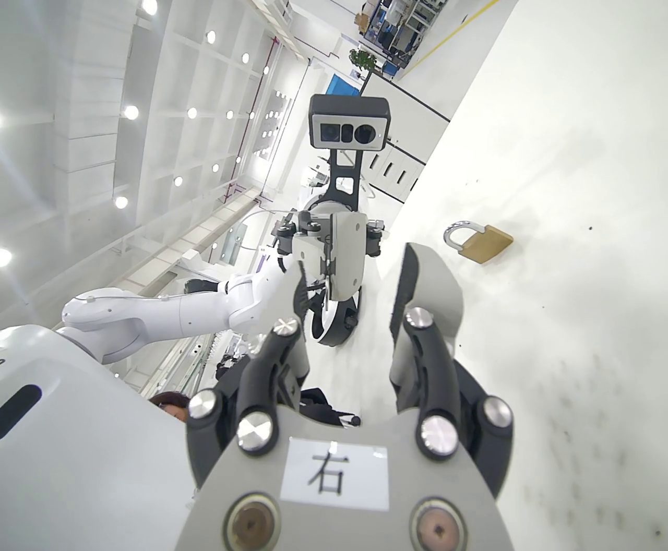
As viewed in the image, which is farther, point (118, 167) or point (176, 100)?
point (176, 100)

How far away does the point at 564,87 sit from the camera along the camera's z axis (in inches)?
9.77

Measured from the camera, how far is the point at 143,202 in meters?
3.822

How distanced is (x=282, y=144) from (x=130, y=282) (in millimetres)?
4389

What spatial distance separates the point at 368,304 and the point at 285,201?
602.4 centimetres

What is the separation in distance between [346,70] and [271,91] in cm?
184.0

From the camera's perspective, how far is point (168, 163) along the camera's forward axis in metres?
3.968

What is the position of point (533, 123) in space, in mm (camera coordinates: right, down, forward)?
(234, -160, 277)

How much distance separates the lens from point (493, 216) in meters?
0.287

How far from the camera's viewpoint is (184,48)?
3.228 m

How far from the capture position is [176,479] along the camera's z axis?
0.281 meters

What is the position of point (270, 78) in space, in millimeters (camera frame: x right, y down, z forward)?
(-1493, -4308, 5749)

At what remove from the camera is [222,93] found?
4.470 m

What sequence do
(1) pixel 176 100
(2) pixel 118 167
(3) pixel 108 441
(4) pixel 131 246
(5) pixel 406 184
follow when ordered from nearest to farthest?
(3) pixel 108 441 → (5) pixel 406 184 → (2) pixel 118 167 → (1) pixel 176 100 → (4) pixel 131 246

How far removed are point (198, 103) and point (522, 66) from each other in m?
5.040

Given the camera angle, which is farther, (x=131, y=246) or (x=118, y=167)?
(x=131, y=246)

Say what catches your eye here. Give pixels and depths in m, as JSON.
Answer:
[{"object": "lock", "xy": [481, 243], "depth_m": 0.255}]

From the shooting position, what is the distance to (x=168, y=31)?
9.447 feet
